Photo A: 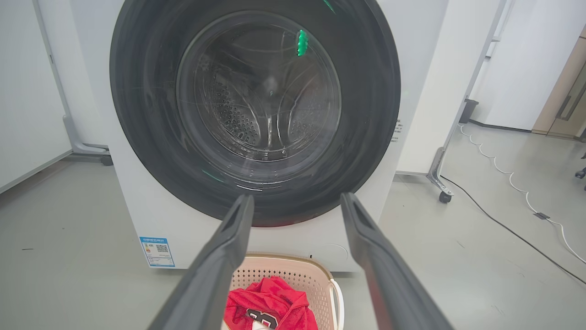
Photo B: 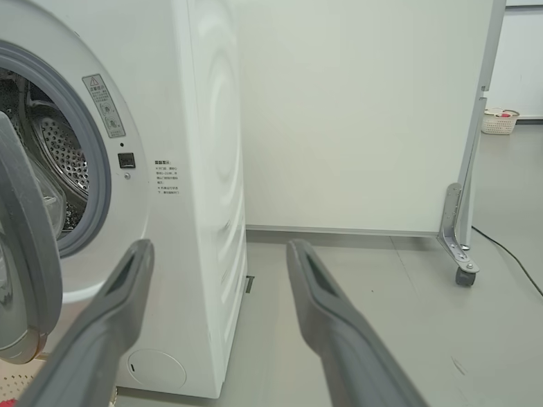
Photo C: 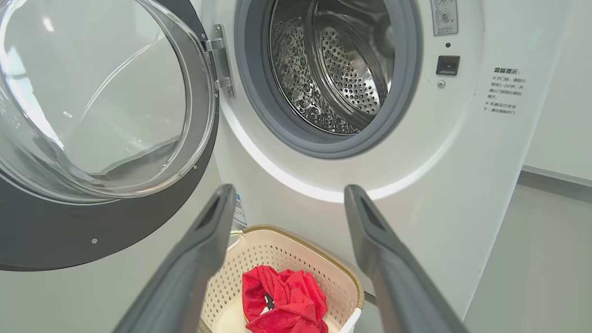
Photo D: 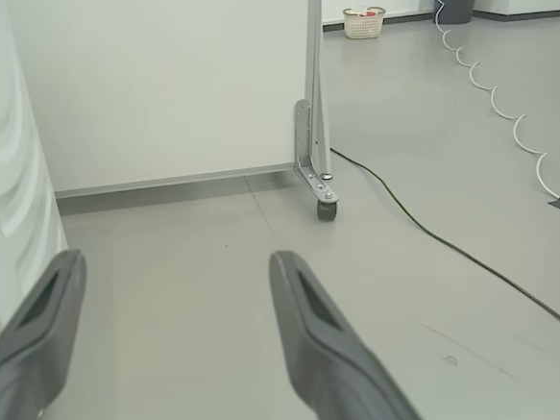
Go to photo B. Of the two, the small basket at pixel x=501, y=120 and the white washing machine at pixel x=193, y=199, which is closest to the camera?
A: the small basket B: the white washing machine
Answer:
B
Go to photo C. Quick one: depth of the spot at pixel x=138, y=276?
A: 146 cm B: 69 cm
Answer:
B
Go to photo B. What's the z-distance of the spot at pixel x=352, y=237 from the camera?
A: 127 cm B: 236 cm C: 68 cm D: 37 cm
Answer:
A
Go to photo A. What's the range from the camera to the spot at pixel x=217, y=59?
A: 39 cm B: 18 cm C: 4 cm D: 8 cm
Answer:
A
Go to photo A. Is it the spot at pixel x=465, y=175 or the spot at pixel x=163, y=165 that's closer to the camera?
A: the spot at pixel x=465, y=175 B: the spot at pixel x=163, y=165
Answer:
B
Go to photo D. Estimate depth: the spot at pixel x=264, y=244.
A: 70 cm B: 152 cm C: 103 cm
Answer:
C
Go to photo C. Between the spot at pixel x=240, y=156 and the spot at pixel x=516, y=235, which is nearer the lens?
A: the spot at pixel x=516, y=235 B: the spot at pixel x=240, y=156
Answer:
B
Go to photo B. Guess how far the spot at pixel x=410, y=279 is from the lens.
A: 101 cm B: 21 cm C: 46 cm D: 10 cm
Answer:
A
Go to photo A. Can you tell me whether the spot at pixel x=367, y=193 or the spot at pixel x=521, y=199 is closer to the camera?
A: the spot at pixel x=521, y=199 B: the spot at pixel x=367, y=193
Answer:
B
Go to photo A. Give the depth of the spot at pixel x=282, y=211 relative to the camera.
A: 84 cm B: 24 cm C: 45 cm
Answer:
C
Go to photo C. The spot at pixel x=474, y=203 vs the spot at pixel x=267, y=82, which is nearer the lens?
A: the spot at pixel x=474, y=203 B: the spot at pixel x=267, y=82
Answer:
A
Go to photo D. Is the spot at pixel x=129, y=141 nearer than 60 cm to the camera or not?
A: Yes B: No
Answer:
B
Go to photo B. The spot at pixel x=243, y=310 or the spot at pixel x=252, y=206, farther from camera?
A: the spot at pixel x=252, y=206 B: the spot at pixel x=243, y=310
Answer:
A
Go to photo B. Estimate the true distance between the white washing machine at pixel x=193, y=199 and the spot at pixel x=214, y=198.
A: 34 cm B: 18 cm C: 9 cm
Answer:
C
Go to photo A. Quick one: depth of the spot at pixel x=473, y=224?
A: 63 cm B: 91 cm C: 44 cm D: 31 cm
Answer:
B
